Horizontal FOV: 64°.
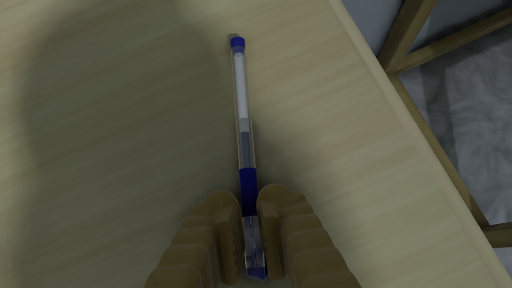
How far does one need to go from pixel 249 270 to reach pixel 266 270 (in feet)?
0.04

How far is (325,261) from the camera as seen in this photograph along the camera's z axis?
0.14m

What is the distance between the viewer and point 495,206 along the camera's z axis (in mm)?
974

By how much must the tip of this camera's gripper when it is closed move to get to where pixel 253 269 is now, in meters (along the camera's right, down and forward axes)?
(0.002, 0.023, -0.004)

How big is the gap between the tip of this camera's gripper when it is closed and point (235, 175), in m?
0.05

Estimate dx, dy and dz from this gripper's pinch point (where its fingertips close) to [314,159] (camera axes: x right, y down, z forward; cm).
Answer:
(4.1, -3.5, 3.7)

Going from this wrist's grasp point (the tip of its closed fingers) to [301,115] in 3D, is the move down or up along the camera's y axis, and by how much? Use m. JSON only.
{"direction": "up", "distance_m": 0.064}

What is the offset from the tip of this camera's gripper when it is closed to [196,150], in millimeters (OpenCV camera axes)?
(-36, -41, 43)

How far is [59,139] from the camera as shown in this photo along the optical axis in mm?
280

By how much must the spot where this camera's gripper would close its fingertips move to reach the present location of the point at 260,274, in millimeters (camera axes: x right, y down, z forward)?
(5, 26, -4)

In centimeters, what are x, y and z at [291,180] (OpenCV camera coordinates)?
(2.3, 2.3, 26.3)

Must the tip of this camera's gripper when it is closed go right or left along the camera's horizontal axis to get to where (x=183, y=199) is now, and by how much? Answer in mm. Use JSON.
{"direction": "left", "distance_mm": 43}

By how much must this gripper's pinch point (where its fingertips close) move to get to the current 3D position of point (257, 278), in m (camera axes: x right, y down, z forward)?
(0.004, 0.029, -0.001)

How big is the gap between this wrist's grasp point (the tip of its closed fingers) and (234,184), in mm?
42

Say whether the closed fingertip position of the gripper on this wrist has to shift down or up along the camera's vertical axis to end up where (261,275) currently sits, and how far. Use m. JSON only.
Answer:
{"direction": "down", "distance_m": 0.026}

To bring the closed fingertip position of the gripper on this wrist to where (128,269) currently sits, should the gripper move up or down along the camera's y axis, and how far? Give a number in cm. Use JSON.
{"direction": "down", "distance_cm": 3.2}

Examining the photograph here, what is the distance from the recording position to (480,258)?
0.800 feet

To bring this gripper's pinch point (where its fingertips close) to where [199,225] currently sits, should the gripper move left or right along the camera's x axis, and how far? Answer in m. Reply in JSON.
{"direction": "left", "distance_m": 0.024}
